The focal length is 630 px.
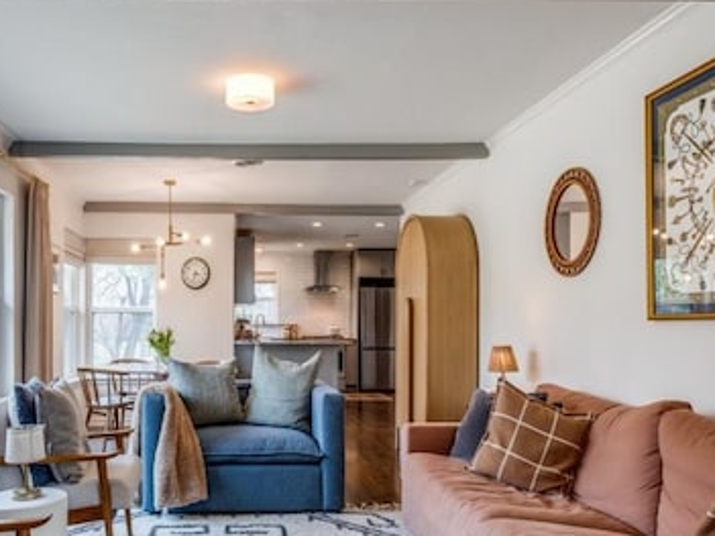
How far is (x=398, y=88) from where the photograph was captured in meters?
3.86

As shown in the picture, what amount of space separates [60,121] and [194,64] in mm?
1411

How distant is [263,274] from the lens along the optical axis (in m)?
11.1

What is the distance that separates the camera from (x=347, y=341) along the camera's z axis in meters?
9.72

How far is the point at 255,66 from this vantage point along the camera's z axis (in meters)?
3.38

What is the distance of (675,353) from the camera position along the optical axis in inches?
120

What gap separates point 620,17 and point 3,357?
4.42m

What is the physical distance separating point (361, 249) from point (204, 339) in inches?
174

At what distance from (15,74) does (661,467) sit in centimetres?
361

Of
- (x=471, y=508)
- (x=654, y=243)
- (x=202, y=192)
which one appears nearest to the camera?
(x=471, y=508)

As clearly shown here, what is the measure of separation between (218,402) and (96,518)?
4.72 ft

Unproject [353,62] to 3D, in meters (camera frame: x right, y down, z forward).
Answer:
(-0.05, -1.05, 3.42)

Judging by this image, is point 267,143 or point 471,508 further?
point 267,143

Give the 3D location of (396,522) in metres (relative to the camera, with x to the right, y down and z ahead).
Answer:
(0.22, 1.50, 3.66)

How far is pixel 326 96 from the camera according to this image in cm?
392

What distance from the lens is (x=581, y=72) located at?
3763 mm

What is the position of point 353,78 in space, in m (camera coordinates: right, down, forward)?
(-0.05, -1.04, 3.65)

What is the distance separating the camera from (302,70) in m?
3.49

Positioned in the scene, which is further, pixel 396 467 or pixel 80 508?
pixel 396 467

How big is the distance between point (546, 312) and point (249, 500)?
221 centimetres

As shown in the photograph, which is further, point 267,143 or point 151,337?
point 151,337

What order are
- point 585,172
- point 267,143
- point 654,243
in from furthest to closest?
point 267,143 > point 585,172 > point 654,243

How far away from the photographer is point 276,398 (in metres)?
4.13
